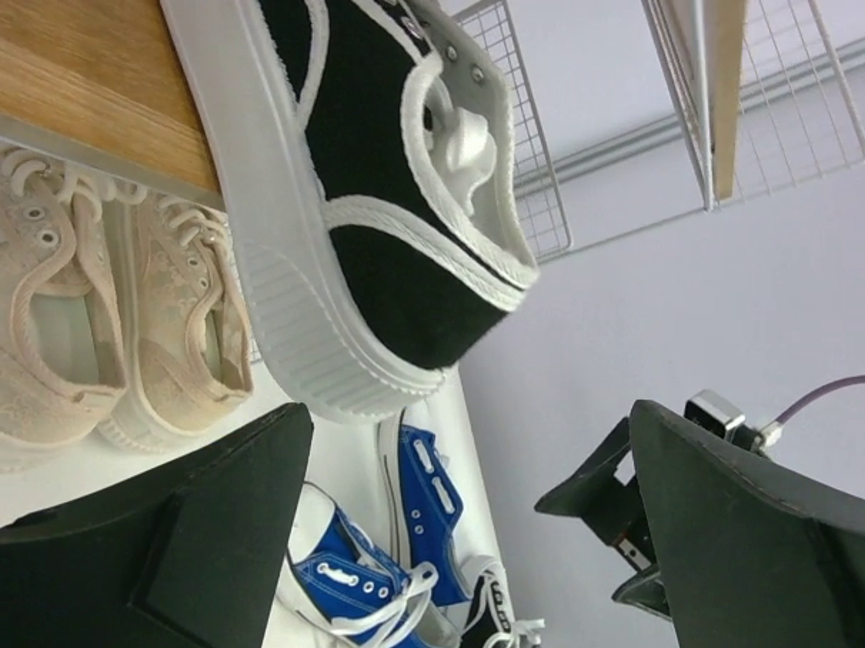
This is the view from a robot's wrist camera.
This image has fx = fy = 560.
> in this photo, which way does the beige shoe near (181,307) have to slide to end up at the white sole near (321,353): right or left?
right
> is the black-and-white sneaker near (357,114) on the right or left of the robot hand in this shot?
left
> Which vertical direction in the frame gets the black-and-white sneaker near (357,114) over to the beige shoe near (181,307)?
down
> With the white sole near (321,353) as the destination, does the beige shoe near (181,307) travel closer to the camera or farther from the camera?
closer
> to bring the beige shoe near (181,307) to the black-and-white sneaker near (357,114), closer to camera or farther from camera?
closer
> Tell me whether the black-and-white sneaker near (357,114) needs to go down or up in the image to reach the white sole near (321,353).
down
